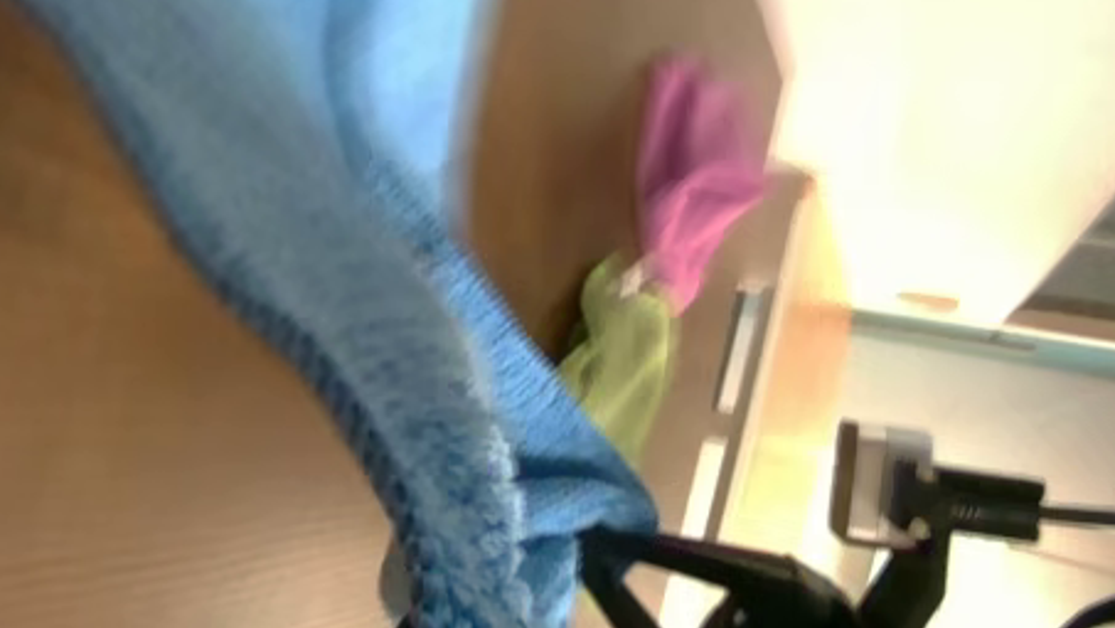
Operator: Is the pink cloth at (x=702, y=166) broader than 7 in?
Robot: no
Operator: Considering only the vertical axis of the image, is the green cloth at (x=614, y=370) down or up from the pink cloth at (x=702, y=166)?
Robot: down
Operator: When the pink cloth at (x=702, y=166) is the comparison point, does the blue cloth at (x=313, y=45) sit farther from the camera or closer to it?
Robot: closer
